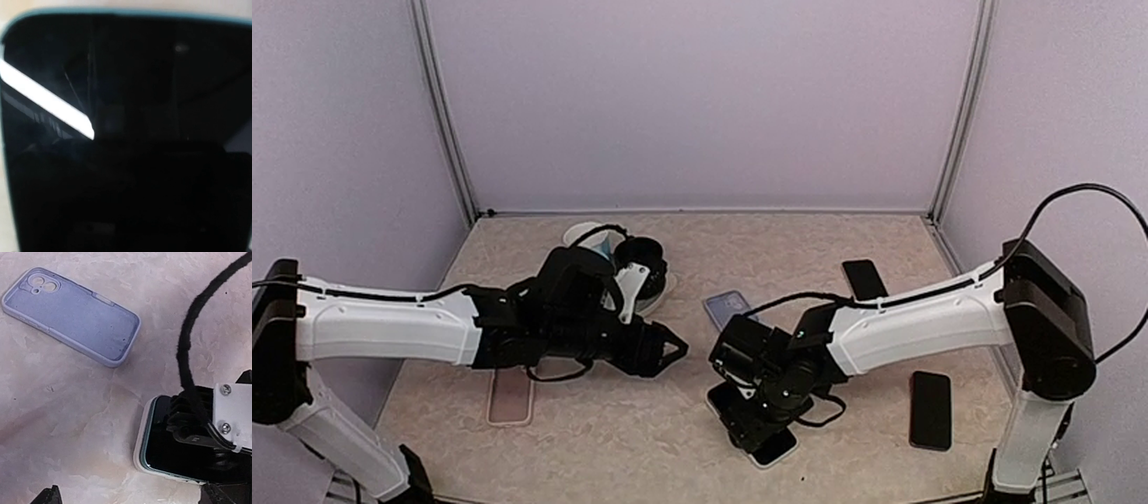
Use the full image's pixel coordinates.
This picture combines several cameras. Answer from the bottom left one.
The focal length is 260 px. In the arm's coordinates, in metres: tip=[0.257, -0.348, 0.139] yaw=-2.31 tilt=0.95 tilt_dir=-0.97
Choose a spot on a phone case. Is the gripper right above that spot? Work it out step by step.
Phone case: at (72, 316)
Where the gripper would land: (85, 494)
Error right in the picture ≈ -0.024 m
Error up in the picture ≈ 0.182 m
Picture right, in the arm's axes = (cos(yaw), sin(yaw)) = (cos(-2.31), sin(-2.31)) = (-0.674, -0.739)
Picture up, in the arm's axes = (-sin(yaw), cos(yaw)) = (0.739, -0.674)
Move = error right · picture right + error up · picture up = -0.024 · (-0.674, -0.739) + 0.182 · (0.739, -0.674) = (0.151, -0.105) m
Goal = tip + move = (0.257, -0.348) + (0.151, -0.105) = (0.408, -0.453) m
Length of the move = √(0.151² + (-0.105)²) = 0.184 m
Lined up (within 0.02 m)? 0.184 ≥ 0.02, so no
